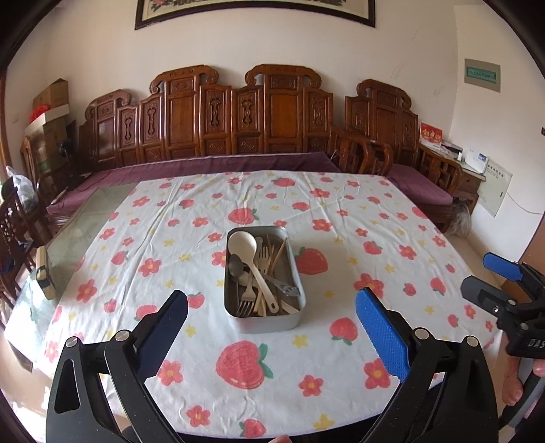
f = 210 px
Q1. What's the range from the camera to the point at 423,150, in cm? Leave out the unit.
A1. 126.4

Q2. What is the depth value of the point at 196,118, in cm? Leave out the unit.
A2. 120.7

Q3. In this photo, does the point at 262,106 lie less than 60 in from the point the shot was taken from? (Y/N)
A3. Y.

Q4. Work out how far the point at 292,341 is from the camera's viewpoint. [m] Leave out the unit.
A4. 0.295

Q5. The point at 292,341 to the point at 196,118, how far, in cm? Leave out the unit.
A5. 141.9

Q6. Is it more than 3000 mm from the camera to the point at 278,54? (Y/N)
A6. N.

